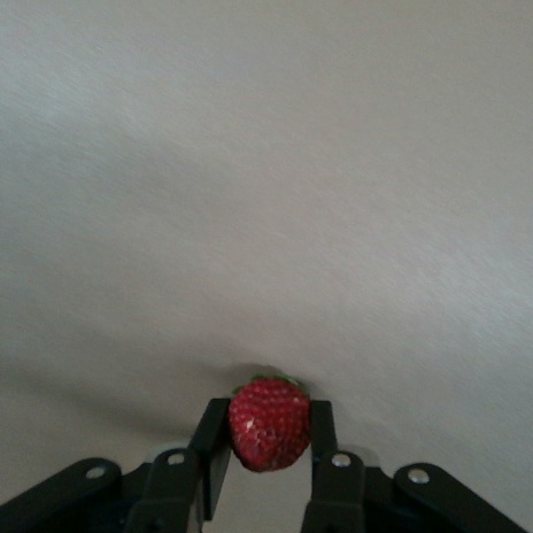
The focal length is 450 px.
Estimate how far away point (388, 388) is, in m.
0.165
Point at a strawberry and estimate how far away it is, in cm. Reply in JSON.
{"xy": [268, 423], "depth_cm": 14.0}
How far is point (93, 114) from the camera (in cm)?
15.1
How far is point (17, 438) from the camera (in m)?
0.157
